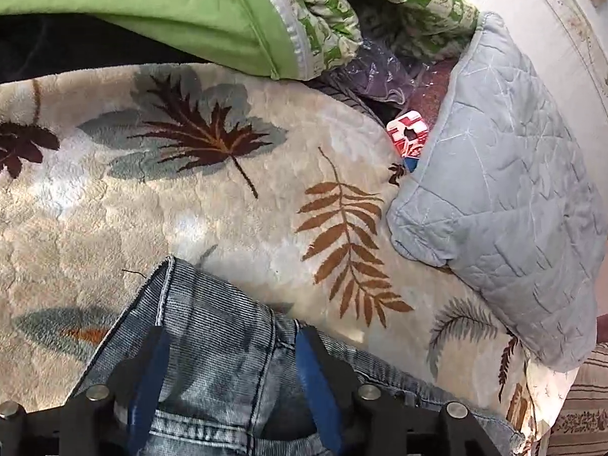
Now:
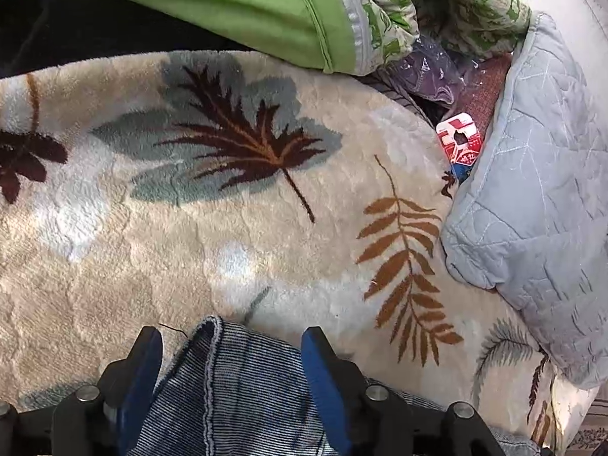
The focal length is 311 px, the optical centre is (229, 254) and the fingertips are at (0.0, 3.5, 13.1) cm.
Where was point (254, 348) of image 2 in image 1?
[200, 286]
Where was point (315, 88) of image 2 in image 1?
[264, 92]
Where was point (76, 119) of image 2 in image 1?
[68, 116]
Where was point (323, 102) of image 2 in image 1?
[271, 103]
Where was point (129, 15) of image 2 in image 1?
[111, 35]
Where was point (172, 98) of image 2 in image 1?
[141, 101]
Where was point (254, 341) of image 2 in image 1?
[201, 278]
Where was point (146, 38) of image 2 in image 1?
[123, 53]
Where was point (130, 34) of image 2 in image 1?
[111, 50]
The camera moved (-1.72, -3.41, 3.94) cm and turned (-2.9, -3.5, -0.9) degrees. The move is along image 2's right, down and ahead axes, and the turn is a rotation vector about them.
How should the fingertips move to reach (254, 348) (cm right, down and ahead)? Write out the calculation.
Match in image 1: (200, 286)
Lens distortion: small
Corrected for the turn = (200, 286) rotated by (2.9, 3.5, 0.9) degrees = (219, 270)
Shift in y = 270 - 348 = -78 px
Pixels from centre = 270 - 254 = 16 px
Depth = (focal length × move down - pixels from centre × move ahead) / shift = (311 × (-3.41) - 16 × 3.94) / (-78) = (-1060.51 - 63.04) / (-78) = -1123.55 / (-78) = 14.4 cm
Right of the camera ≈ 1.2 cm
Down from the camera ≈ 4.5 cm
From the fingertips = (right, down, depth) - fingertips = (1.2, 4.5, 14.4) - (0.0, 3.5, 13.1) = (1.2, 1.0, 1.3) cm
If I closed now, would that point be between the fingertips? maybe
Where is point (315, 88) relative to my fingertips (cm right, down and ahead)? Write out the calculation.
Match in image 1: (264, 92)
Lens distortion: too large to triangulate
Estimated depth ≈ 22.3 cm
Right of the camera ≈ 7.0 cm
Down from the camera ≈ -13.6 cm
From the fingertips = (right, down, depth) - fingertips = (7.0, -13.6, 22.3) - (0.0, 3.5, 13.1) = (7.0, -17.1, 9.2) cm
If I closed now, would that point be between the fingertips? no
